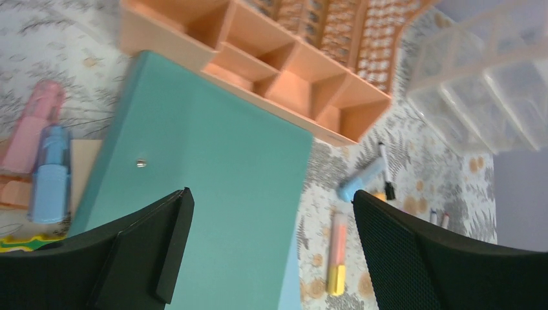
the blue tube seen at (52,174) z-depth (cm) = 24
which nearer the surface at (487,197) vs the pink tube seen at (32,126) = pink tube seen at (32,126)
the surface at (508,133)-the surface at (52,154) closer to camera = surface at (52,154)
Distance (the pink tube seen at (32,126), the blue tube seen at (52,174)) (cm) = 5
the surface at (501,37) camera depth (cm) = 44
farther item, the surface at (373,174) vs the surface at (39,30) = surface at (373,174)
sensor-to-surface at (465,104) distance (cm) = 50
